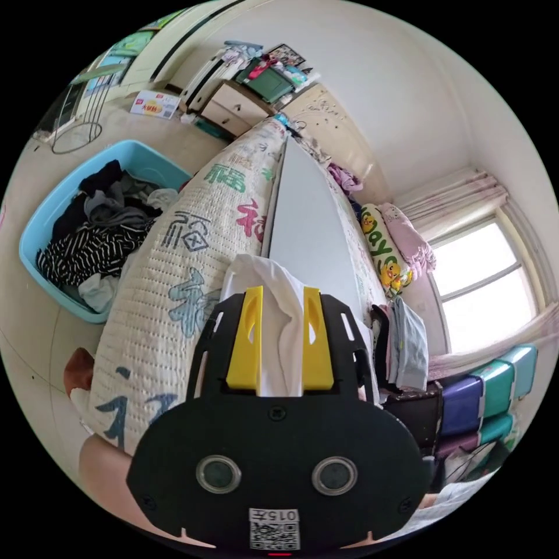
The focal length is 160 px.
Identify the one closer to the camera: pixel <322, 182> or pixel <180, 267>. Pixel <180, 267>
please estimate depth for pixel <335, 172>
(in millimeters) 1836 mm
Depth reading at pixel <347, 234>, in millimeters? 1072 mm
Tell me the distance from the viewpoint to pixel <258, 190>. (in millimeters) 446 mm
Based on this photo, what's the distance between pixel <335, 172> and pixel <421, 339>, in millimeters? 2169 mm
